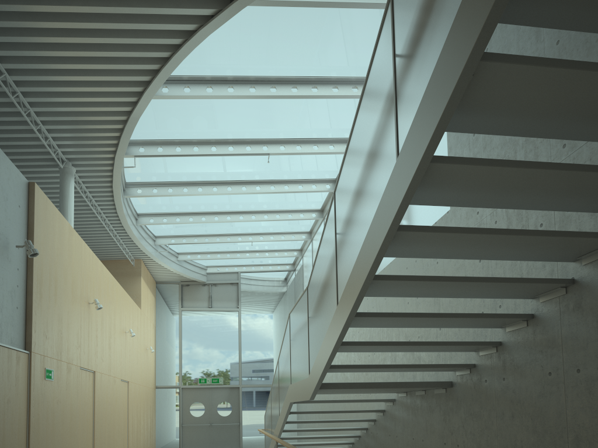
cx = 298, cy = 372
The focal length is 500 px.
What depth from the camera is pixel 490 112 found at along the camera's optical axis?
2.24 meters

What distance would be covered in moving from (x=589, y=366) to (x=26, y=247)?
555 centimetres

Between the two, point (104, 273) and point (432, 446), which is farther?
point (104, 273)

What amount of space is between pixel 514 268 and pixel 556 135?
1.92m

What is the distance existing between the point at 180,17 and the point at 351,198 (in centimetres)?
331

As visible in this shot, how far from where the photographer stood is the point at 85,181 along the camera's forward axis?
871cm

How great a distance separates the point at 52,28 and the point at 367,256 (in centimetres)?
462

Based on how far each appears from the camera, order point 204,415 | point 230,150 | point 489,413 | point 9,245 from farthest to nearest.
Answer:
1. point 204,415
2. point 230,150
3. point 9,245
4. point 489,413

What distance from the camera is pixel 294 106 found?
7724 mm

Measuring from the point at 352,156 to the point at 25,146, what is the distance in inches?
241

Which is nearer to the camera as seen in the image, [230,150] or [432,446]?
[432,446]

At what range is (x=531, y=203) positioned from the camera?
9.40ft

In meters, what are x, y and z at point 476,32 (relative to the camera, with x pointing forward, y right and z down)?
(1.76, 0.63, -1.21)

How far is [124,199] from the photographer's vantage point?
1014 centimetres

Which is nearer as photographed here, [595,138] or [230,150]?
[595,138]

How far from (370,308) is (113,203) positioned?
546cm

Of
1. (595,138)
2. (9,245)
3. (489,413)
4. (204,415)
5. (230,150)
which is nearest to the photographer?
(595,138)

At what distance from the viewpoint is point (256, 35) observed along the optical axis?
611 cm

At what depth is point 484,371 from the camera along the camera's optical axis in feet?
15.5

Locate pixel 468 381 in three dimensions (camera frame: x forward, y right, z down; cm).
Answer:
(507, 173, 10)

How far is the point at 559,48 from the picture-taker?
3649 mm

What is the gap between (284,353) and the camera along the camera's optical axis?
25.1ft

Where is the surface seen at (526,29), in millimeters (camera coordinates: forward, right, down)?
(4043, 1854, -2797)
